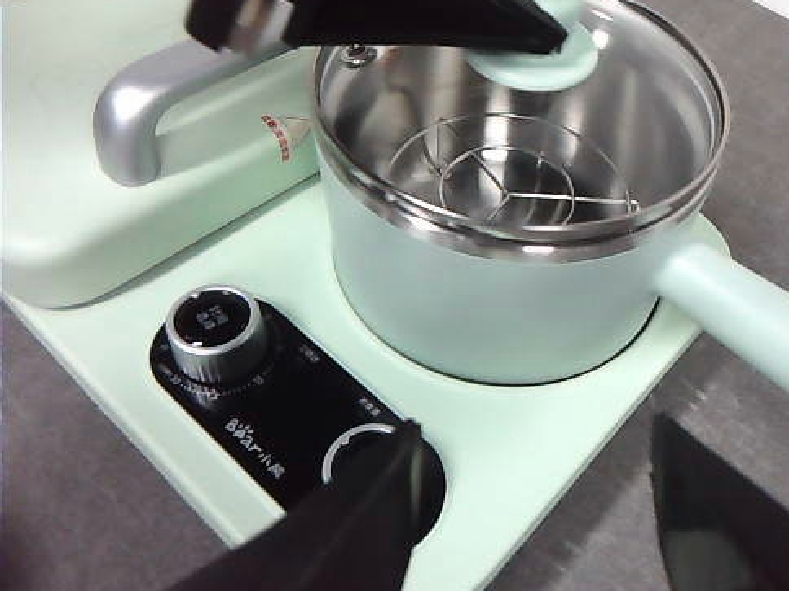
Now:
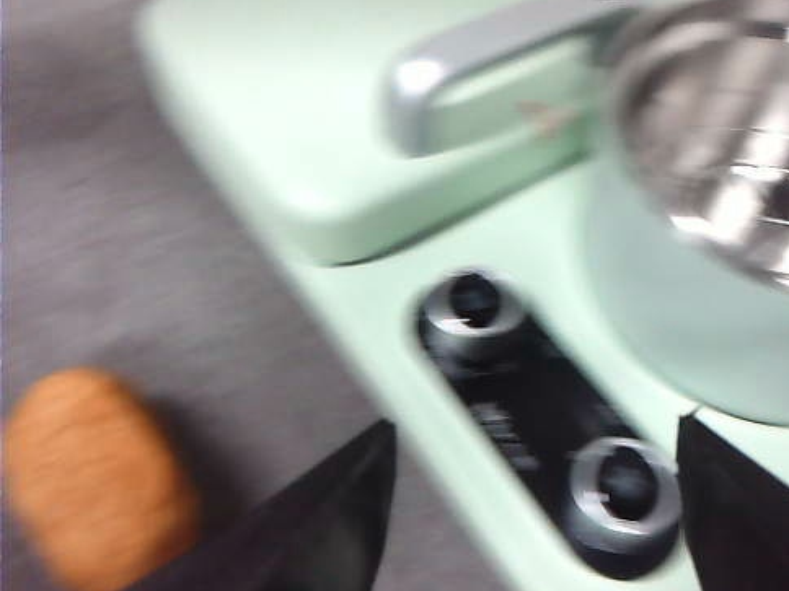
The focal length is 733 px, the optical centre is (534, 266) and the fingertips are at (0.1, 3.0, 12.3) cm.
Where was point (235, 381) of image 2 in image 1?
out of view
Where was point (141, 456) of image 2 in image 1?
out of view
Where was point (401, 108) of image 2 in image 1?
[112, 137]
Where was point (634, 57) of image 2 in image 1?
[333, 70]
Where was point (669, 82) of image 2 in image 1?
[375, 87]
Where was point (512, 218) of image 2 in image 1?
[262, 230]
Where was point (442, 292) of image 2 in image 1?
[181, 316]
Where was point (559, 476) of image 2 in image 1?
[309, 477]
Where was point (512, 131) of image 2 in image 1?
[248, 146]
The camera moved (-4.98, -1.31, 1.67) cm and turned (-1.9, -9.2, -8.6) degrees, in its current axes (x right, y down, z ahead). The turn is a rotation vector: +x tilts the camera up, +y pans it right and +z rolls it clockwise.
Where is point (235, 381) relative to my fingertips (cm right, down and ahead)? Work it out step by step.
In image 1: out of view, so can't triangulate
Estimated depth ≈ 32.5 cm
Right of the camera = (x - centre x) · depth / focal length = (235 - 534) · 32.5 / 733 = -13.3 cm
Down from the camera = (y - centre y) · depth / focal length = (381 - 266) · 32.5 / 733 = 5.1 cm
From the fingertips = (right, down, depth) - fingertips = (-13.3, 5.1, 32.5) - (0.1, 3.0, 12.3) = (-13.4, 2.1, 20.2) cm
If I closed now, would that point be between the fingertips? no
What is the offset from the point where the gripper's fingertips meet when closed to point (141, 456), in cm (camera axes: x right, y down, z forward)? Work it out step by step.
In image 1: out of view, so can't triangulate
Estimated depth ≈ 26.0 cm
Right of the camera = (x - centre x) · depth / focal length = (141 - 534) · 26.0 / 733 = -13.9 cm
Down from the camera = (y - centre y) · depth / focal length = (456 - 266) · 26.0 / 733 = 6.7 cm
From the fingertips = (right, down, depth) - fingertips = (-13.9, 6.7, 26.0) - (0.1, 3.0, 12.3) = (-14.0, 3.7, 13.7) cm
If I closed now, would that point be between the fingertips? no
